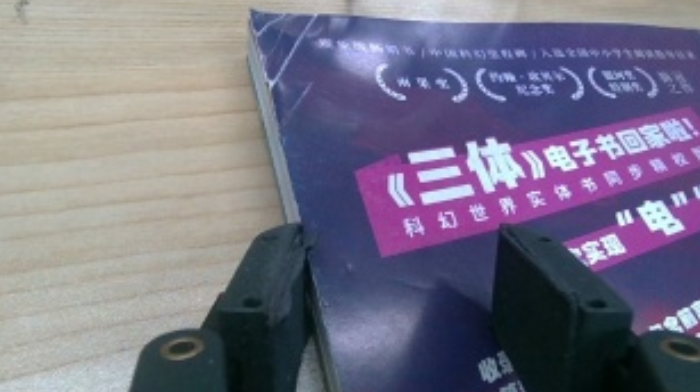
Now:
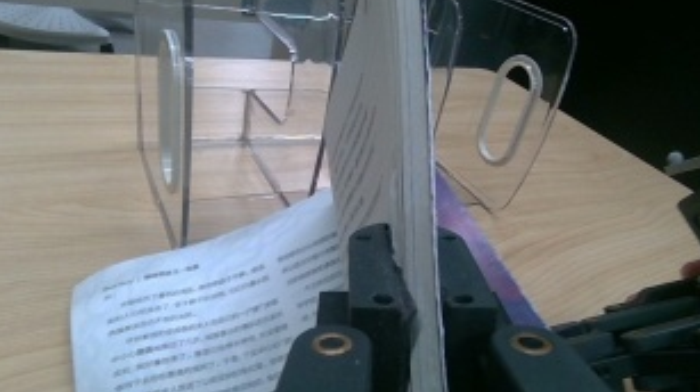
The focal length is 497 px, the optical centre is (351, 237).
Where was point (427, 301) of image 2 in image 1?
moved
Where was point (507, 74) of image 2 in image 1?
out of view
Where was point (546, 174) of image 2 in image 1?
out of view
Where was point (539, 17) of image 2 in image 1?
out of view
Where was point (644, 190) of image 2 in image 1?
out of view
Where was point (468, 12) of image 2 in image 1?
out of view
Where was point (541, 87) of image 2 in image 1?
out of view
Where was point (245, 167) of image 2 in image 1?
out of view
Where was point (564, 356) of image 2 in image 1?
on the gripper
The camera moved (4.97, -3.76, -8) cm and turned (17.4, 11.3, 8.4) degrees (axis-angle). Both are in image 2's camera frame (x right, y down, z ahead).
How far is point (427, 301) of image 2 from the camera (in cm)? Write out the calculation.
In image 1: it moved, so can't triangulate
Depth ≈ 8.1 cm
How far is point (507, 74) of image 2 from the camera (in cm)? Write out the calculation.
In image 1: out of view, so can't triangulate
Depth ≈ 35.0 cm
